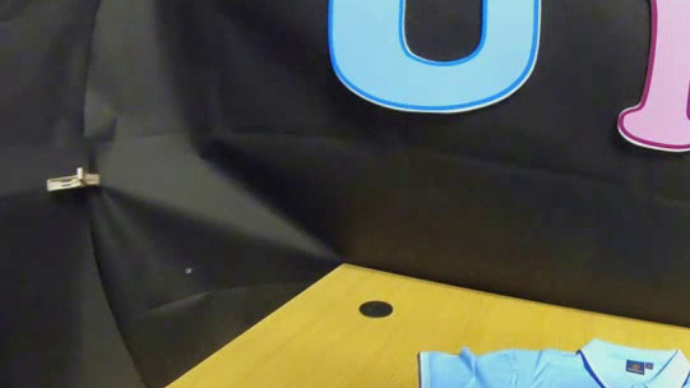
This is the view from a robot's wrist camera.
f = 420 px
The wooden table @ (x=274, y=386) sits 0.411 meters from the camera.
The actual distance between pixel (x=628, y=67) and the wooden table @ (x=274, y=386) is close to 0.598 meters.
Of pixel (x=506, y=243) and pixel (x=320, y=195), the one in front from the camera's view is pixel (x=506, y=243).
Comparing pixel (x=459, y=124) and pixel (x=628, y=67), the more distant object is pixel (x=459, y=124).
